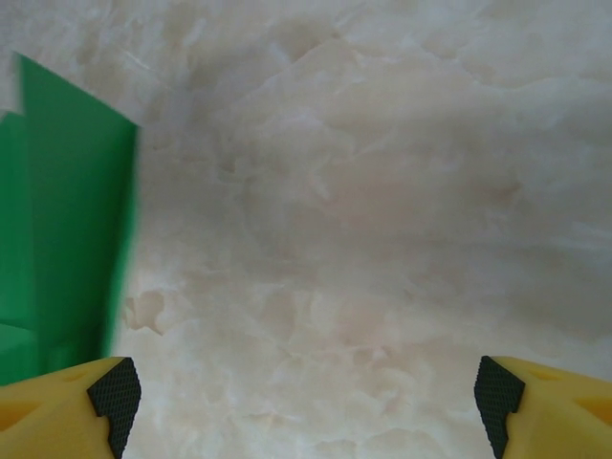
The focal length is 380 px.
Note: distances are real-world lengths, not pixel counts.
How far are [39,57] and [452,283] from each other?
49.4cm

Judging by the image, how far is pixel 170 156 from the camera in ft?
0.868

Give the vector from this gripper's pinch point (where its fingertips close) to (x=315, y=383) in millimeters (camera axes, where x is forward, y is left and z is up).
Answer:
(84, -4, -36)

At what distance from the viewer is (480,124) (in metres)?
0.162

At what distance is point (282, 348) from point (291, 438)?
1.63 inches

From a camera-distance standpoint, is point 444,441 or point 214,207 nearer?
point 444,441

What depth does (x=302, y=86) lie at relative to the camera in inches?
8.52

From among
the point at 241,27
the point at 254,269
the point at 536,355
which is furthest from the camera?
the point at 241,27

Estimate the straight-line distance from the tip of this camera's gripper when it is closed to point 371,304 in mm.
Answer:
83

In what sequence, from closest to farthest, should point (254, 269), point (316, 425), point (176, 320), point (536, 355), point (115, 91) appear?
point (536, 355), point (316, 425), point (254, 269), point (176, 320), point (115, 91)

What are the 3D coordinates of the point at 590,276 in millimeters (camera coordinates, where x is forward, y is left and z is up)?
(133, -101, -15)

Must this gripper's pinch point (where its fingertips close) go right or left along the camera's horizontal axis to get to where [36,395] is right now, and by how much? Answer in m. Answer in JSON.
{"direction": "left", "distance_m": 0.052}

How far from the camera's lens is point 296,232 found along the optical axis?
199 millimetres

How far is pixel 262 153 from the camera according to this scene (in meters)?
0.222

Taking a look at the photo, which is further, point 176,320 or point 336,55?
point 176,320

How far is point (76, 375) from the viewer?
8.1 cm

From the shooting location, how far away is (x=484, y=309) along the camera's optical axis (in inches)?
5.81

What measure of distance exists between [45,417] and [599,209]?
172 millimetres

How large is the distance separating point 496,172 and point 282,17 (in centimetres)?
16.6

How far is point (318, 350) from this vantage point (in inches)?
7.06

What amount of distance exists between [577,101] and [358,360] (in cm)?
13.9

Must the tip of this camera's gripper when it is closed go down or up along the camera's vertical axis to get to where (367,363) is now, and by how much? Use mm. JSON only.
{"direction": "down", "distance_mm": 22}

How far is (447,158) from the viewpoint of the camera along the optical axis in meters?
0.167

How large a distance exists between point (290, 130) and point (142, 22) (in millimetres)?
210

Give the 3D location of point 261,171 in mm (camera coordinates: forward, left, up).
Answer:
(219, 26, 36)

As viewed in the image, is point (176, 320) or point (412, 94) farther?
point (176, 320)

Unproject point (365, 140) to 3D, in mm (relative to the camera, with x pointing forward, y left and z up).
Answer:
(189, -30, 47)
